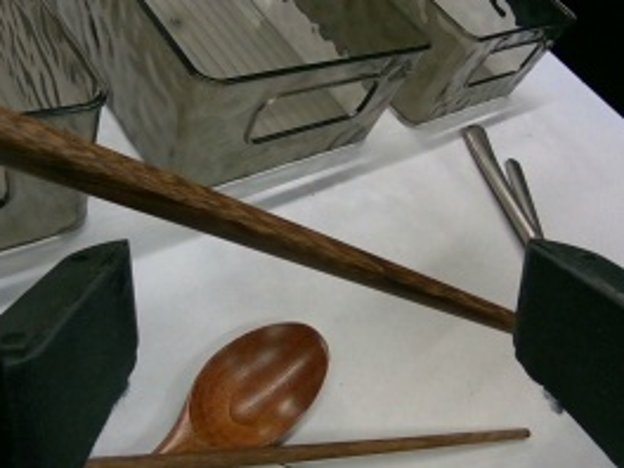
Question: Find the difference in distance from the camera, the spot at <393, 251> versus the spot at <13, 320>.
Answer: Around 0.228 meters deeper.

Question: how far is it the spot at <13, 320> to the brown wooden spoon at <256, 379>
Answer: Close to 0.142 meters.

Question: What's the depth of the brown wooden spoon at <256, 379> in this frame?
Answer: Depth: 0.200 meters.

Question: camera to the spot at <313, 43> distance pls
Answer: The spot at <313, 43> sits about 0.351 meters away.

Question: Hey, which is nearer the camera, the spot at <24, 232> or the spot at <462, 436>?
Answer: That's the spot at <24, 232>.

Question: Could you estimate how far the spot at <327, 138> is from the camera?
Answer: 0.303 meters from the camera.

